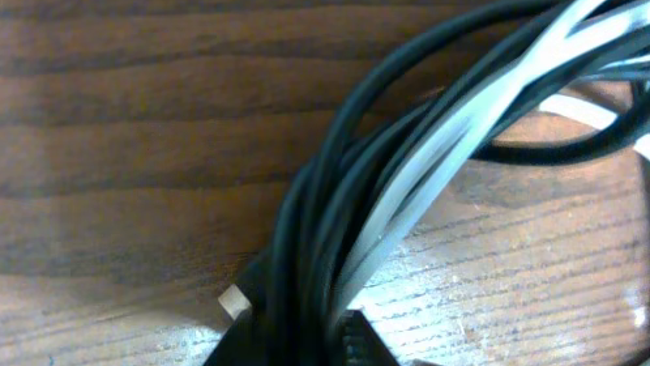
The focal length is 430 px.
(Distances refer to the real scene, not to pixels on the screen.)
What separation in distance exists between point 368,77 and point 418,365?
2.93 inches

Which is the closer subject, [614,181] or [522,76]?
[522,76]

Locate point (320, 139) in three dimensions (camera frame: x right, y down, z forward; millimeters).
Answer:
(-1, -9, 91)

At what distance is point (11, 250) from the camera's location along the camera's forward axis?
0.281 ft

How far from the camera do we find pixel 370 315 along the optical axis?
4.12 inches

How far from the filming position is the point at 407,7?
8.7 centimetres

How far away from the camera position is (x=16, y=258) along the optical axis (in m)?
0.09

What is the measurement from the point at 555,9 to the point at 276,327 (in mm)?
75

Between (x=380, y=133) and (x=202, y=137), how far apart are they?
3.6 centimetres

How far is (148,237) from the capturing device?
0.09 metres

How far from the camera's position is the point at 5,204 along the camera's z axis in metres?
0.08

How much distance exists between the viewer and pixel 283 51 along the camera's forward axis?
0.09 metres

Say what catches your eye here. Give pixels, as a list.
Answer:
- cables (431,144)

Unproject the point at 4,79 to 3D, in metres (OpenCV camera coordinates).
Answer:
(-0.061, -0.020, 0.077)

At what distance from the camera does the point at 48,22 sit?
7.6 centimetres

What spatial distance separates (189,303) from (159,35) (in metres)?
0.06

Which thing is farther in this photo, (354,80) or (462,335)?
(462,335)
